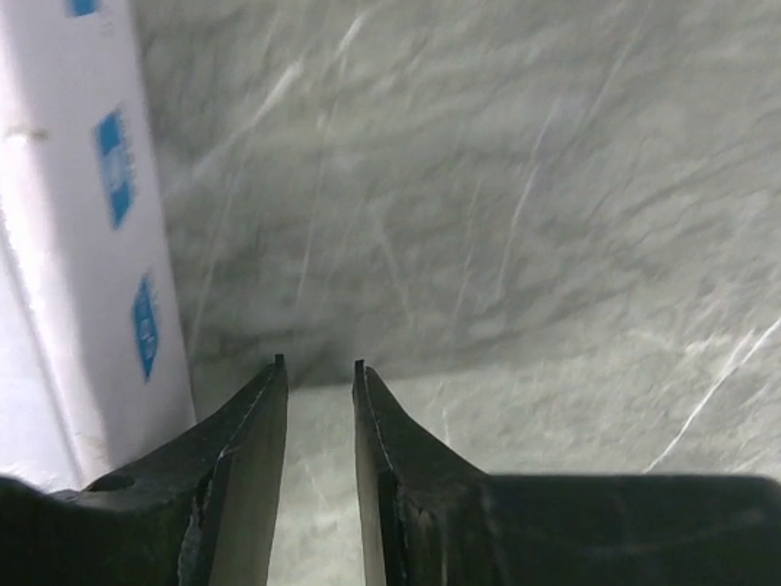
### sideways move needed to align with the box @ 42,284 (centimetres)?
left 4.7

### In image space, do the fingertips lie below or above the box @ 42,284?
below

